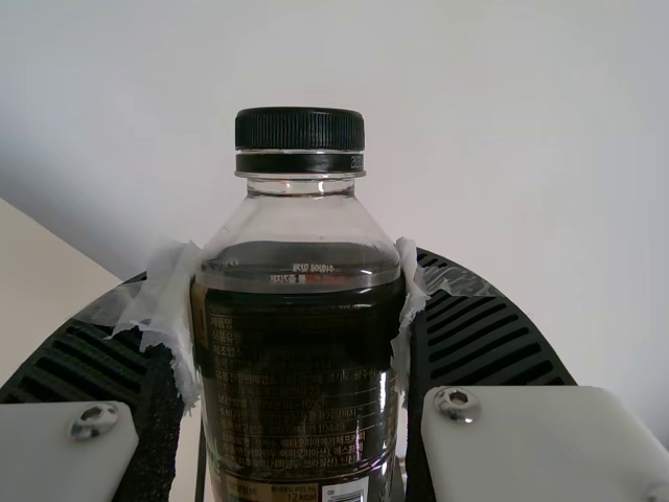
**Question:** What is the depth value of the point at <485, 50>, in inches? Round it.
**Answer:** 17 in

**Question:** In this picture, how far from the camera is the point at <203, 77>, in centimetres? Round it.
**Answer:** 42 cm

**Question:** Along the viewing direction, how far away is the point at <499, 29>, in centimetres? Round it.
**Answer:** 42 cm

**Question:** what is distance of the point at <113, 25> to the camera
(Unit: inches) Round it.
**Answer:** 15 in

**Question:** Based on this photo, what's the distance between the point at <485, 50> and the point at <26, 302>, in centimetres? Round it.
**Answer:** 56 cm

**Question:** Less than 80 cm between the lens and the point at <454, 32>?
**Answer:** yes

